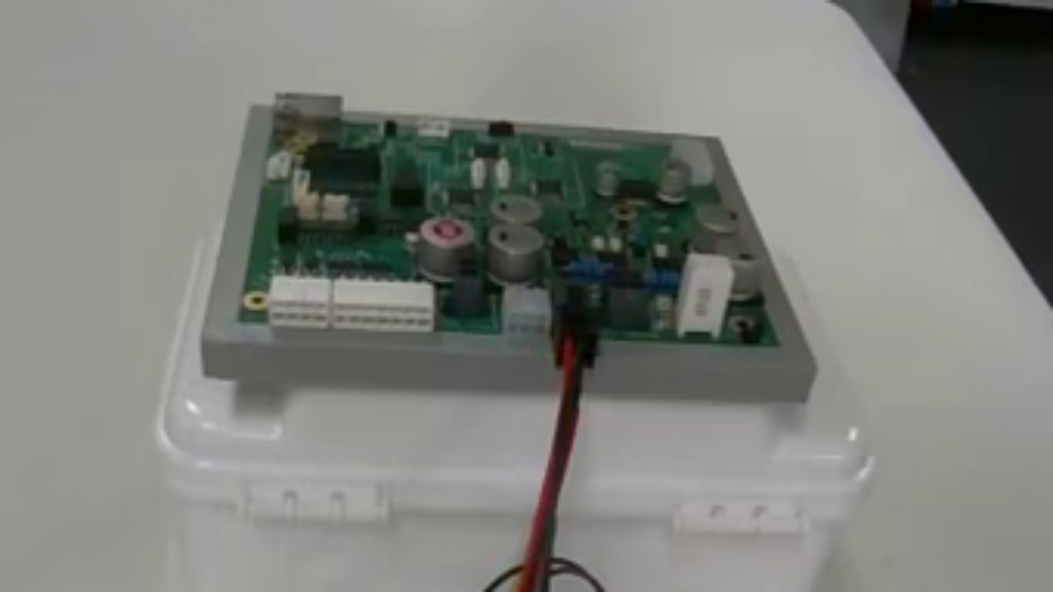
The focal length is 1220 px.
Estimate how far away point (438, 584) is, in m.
0.440
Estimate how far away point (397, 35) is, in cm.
92.6
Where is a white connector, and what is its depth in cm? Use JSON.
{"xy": [348, 305], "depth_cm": 37.6}
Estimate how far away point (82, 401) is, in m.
0.560
